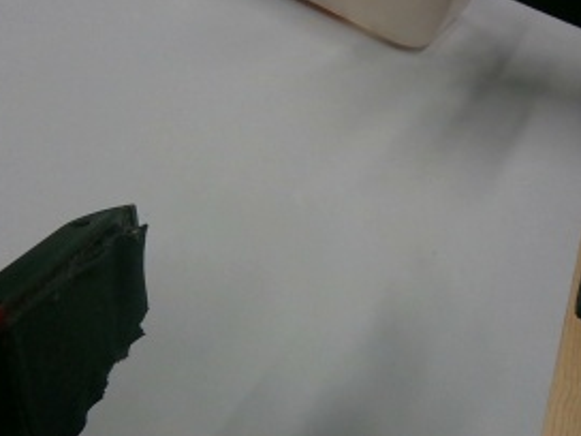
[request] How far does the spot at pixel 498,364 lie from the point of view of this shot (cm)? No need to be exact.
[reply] 16 centimetres
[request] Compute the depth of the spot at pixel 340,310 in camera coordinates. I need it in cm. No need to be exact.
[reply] 17 centimetres
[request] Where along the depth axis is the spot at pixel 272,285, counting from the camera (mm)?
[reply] 171 millimetres
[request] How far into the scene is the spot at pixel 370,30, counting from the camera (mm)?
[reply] 316 millimetres
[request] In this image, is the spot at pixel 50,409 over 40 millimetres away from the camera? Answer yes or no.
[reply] yes
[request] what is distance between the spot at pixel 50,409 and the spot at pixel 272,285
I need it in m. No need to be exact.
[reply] 0.11 metres
